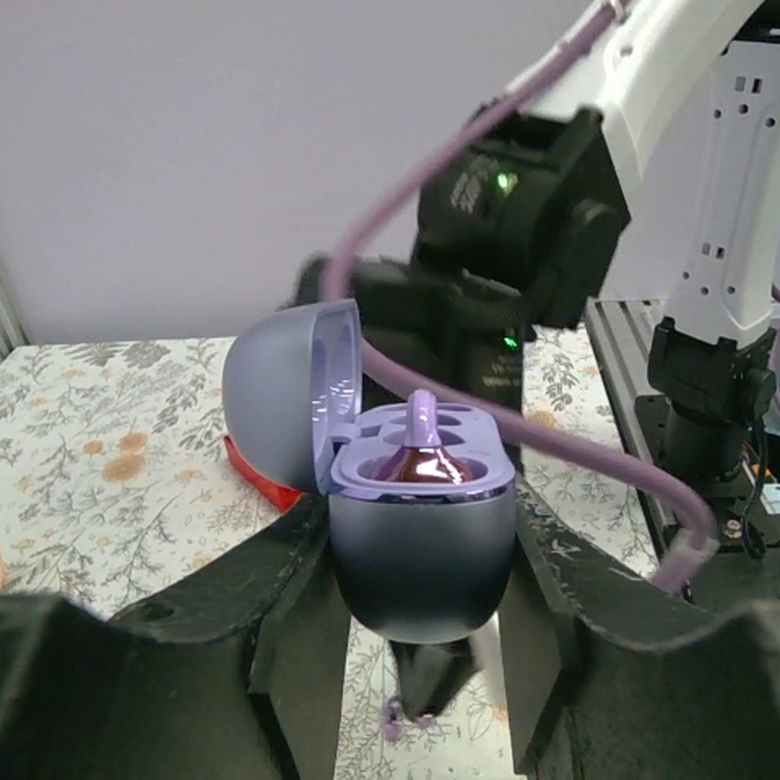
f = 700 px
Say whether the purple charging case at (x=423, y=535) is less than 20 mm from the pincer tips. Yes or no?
no
